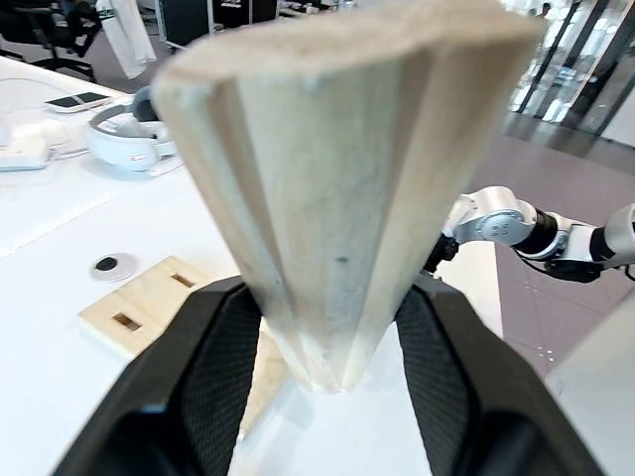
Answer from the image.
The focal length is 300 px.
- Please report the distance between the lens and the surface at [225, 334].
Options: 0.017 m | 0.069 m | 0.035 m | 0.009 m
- 0.069 m
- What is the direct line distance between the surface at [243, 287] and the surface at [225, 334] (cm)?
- 1.5 cm
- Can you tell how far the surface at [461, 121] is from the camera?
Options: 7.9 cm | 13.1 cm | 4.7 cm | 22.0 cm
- 4.7 cm
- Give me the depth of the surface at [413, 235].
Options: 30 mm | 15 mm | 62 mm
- 62 mm
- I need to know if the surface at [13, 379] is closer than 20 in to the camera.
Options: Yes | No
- Yes
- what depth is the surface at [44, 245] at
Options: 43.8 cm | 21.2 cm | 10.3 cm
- 43.8 cm
